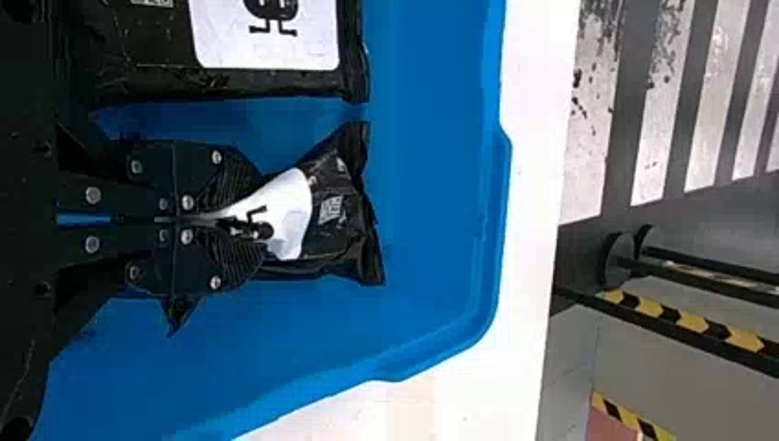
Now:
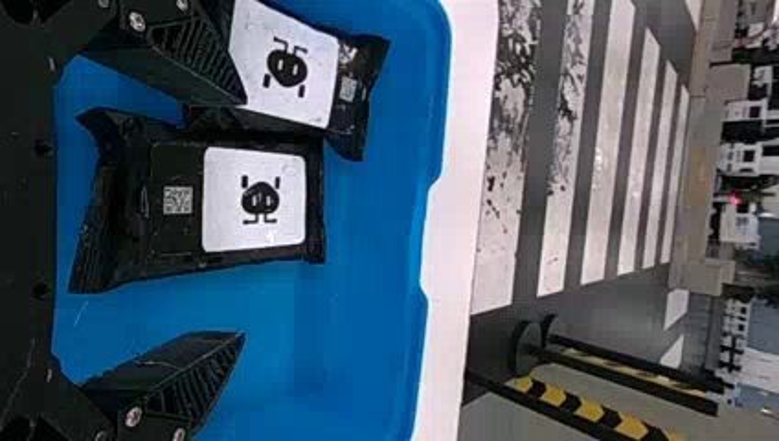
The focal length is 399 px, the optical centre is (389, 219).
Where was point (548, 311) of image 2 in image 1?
[644, 221]
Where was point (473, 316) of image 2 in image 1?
[559, 227]
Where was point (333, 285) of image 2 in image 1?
[389, 146]
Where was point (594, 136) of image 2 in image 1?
[713, 9]
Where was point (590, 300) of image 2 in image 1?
[696, 209]
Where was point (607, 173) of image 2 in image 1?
[727, 57]
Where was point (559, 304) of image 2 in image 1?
[657, 213]
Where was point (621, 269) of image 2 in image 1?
[738, 173]
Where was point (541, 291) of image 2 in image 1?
[635, 199]
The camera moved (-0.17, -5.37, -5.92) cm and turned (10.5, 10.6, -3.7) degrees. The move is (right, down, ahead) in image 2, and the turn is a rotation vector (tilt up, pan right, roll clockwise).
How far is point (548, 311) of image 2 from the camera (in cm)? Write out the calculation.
In image 1: (644, 221)
Lens distortion: small
Without the rotation = (644, 221) rotated by (-10.5, -10.6, 3.7) degrees = (551, 305)
Parallax in y = 305 - 311 = -6 px, too small to triangulate
Depth ≈ 255.6 cm
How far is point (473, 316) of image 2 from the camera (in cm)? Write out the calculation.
In image 1: (559, 227)
Lens distortion: small
Without the rotation = (559, 227) rotated by (-10.5, -10.6, 3.7) degrees = (477, 307)
Parallax in y = 307 - 316 = -9 px, too small to triangulate
Depth ≈ 191.3 cm
